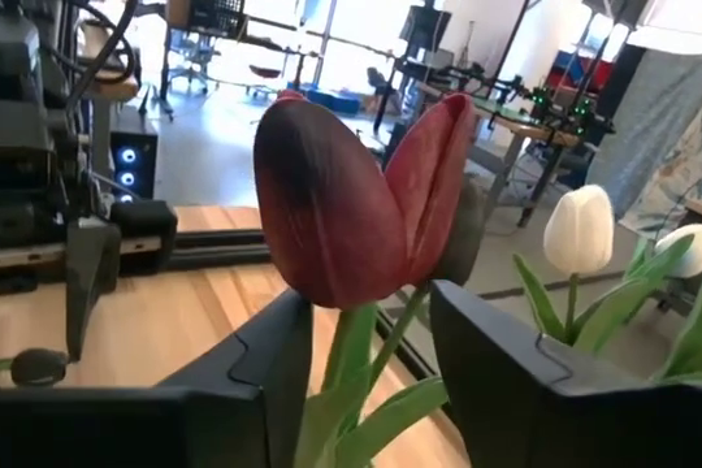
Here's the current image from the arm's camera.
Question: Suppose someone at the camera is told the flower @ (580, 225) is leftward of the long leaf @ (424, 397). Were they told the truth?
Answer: no

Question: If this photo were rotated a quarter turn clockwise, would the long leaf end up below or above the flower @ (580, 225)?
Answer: above

